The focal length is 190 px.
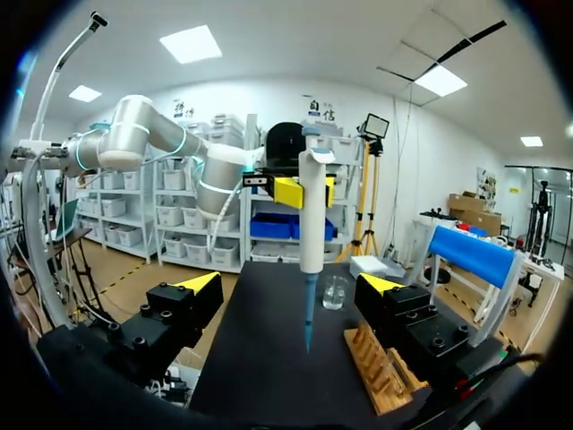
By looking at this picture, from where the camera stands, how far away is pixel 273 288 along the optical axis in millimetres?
583

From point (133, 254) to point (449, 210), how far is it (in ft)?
17.424

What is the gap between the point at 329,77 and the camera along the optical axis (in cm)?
213.2

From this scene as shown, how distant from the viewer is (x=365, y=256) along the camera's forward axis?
712 millimetres

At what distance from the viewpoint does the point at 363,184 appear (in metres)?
1.775

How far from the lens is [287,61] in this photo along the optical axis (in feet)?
5.953

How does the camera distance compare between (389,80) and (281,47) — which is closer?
(281,47)

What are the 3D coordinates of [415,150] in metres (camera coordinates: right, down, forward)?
(1.981, -0.916, 2.404)

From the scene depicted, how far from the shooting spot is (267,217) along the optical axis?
2291mm

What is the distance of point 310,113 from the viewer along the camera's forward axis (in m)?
2.285

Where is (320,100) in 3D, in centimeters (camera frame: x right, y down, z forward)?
(41.9, -148.1, 226.5)

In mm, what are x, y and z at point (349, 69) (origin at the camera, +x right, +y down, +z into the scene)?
(755, -1777, 1839)

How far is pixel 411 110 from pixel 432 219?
181.2 centimetres

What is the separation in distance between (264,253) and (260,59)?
7.743 ft

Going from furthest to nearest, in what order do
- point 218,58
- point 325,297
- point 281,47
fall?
point 218,58 → point 281,47 → point 325,297

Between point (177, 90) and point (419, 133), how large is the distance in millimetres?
3924

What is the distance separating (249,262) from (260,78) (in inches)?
99.07

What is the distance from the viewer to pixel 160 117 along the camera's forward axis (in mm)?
397

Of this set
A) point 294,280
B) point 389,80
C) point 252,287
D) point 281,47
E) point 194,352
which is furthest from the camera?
point 389,80

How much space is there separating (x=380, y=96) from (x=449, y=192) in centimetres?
208.9

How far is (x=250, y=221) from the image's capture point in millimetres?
1897

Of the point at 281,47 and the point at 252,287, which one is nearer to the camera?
the point at 252,287
